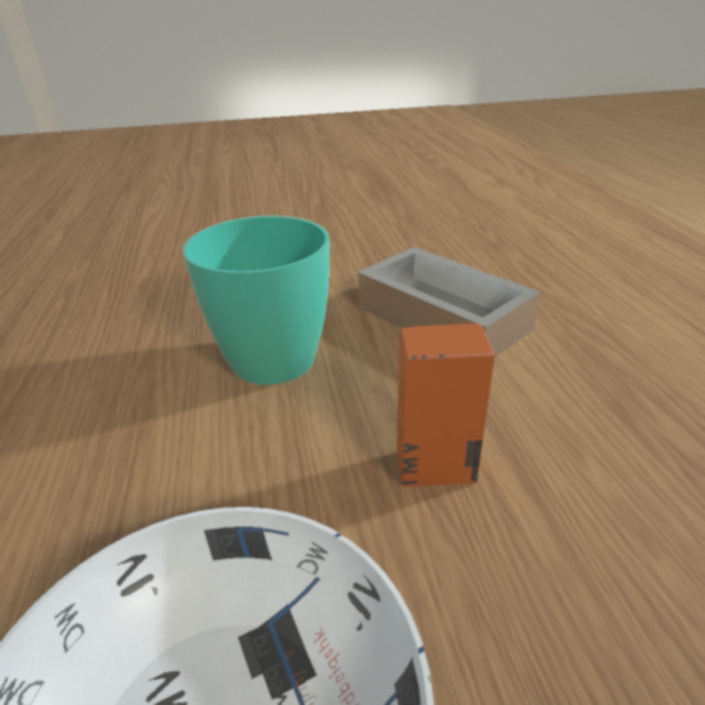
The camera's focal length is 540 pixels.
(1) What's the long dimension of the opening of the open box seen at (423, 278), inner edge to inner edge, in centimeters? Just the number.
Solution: 10
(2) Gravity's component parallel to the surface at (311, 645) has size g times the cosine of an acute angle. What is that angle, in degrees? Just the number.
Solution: 58
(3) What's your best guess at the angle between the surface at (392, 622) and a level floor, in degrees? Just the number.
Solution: 70
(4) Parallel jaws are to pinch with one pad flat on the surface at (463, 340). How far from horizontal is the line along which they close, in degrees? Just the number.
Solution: 90
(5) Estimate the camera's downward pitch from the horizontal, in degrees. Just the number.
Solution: 34
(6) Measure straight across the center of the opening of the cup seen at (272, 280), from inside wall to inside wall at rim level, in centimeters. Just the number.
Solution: 8
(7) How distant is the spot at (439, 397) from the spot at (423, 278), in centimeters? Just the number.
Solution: 22
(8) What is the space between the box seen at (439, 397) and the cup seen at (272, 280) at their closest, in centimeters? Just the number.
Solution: 8
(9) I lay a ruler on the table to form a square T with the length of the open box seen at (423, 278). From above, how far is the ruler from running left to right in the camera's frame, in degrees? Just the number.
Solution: 42
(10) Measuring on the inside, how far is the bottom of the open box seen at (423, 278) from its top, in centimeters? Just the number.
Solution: 2
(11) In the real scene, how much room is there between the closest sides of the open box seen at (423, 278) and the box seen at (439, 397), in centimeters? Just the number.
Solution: 8
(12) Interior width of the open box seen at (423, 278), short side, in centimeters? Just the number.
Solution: 5
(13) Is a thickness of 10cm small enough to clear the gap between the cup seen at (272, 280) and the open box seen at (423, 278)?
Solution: no
